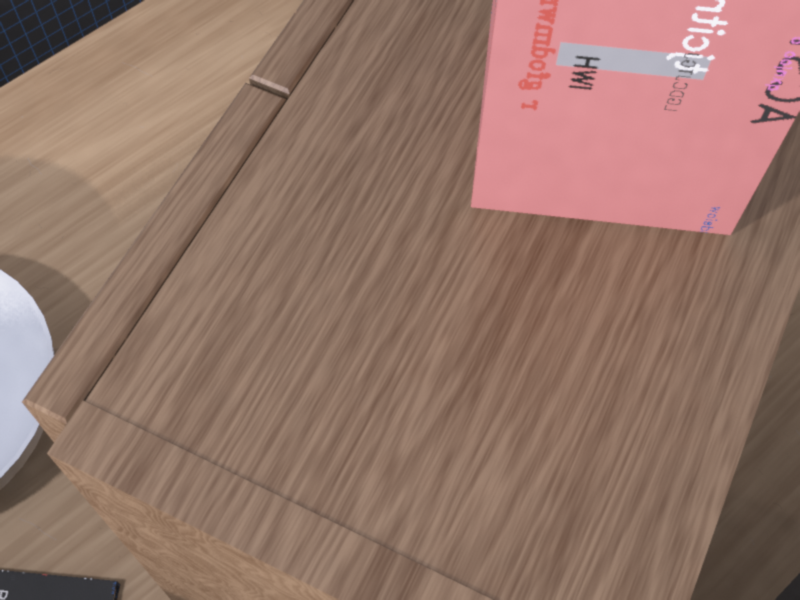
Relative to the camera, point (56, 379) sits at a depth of 11 inches.
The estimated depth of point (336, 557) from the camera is 10 inches.
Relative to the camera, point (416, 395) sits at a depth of 11 inches.
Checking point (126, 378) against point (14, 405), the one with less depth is point (126, 378).
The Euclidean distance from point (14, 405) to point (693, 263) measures 23 inches.
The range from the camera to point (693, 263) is 11 inches.
